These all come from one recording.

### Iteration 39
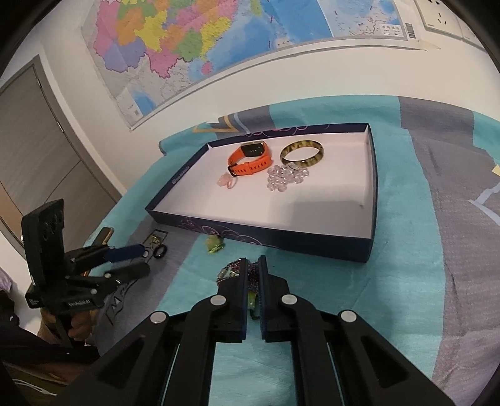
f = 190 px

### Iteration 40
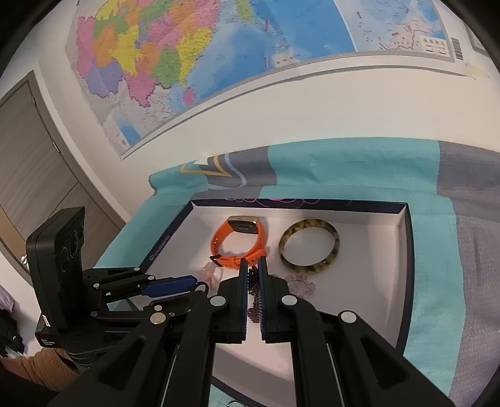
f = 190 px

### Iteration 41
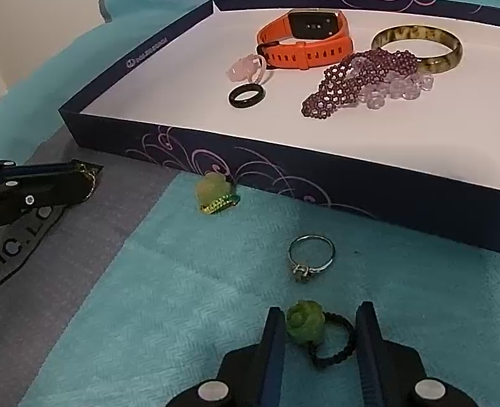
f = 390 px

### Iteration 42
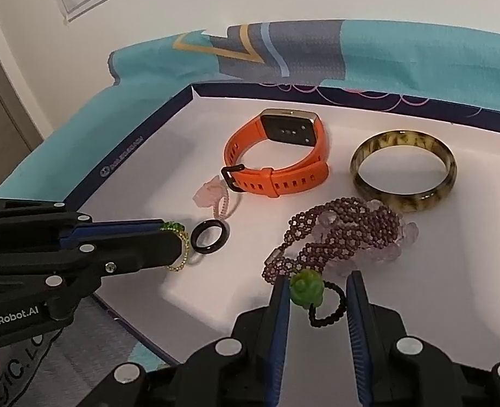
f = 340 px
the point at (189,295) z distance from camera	16.8 cm.
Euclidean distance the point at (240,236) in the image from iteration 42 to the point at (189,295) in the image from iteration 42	4.3 cm.
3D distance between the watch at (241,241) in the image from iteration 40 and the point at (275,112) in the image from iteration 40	18.6 cm.
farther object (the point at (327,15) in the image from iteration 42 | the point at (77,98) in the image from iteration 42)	The point at (77,98) in the image from iteration 42.
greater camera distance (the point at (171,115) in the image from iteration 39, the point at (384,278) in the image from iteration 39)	The point at (171,115) in the image from iteration 39.
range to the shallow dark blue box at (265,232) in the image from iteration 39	15.3 cm.
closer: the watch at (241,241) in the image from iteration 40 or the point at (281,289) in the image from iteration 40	The point at (281,289) in the image from iteration 40.
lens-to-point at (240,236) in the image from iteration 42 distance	18.3 cm.
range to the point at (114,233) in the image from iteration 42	16.1 cm.
